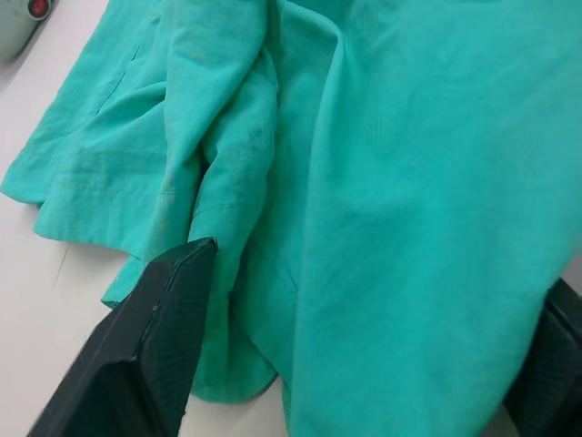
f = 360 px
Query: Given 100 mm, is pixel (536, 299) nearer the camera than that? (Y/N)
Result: Y.
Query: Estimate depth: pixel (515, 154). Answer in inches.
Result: 3.0 in.
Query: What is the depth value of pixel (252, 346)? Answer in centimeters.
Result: 10.6 cm.
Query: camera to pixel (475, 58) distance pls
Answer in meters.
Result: 0.089 m.
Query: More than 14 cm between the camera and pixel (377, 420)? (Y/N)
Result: N.
